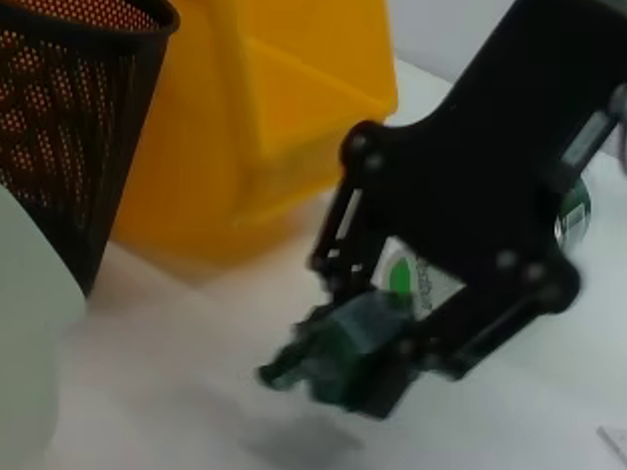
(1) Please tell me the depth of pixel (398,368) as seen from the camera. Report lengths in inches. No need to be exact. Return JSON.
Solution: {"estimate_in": 14}
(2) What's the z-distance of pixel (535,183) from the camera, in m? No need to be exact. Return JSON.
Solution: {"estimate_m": 0.34}
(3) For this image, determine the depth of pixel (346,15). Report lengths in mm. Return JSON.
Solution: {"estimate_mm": 548}
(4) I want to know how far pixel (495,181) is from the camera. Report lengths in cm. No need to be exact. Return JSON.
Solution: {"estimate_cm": 34}
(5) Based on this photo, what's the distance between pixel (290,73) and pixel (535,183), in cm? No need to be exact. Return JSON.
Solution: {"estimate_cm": 24}
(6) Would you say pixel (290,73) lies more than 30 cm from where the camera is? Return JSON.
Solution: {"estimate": true}
